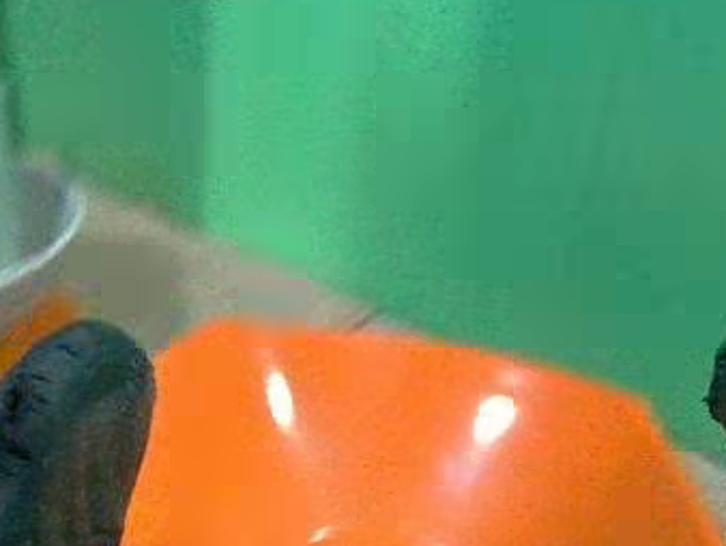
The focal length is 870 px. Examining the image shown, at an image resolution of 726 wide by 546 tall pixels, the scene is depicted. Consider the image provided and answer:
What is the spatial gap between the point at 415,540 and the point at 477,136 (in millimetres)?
181

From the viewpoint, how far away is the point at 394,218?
0.422 metres

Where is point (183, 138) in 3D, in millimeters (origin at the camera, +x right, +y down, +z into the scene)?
(-100, -74, 493)

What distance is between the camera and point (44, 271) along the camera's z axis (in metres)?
0.321

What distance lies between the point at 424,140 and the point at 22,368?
1.089 feet

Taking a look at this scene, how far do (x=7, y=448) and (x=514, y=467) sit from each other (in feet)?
0.762

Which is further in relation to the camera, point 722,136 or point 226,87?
point 226,87

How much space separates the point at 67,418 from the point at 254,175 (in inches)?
15.81

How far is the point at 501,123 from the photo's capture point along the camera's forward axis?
373 millimetres

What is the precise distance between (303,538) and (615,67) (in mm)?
211

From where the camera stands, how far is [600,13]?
335mm

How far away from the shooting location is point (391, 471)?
28.9cm

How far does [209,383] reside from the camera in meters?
0.280

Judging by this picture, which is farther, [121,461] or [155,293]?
[155,293]

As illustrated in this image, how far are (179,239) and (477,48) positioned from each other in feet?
0.699

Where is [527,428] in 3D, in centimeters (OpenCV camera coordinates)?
(5.4, 5.2, 28.4)

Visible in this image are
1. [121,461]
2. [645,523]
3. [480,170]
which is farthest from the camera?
[480,170]

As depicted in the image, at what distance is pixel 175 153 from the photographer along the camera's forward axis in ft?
1.640

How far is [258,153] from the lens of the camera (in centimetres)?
46.3

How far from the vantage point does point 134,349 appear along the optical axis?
96mm

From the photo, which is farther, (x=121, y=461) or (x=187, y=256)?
(x=187, y=256)

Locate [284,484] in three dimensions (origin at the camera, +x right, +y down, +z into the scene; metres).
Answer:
(-0.025, 0.070, 0.284)

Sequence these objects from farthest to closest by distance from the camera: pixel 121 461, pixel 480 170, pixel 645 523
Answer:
pixel 480 170
pixel 645 523
pixel 121 461
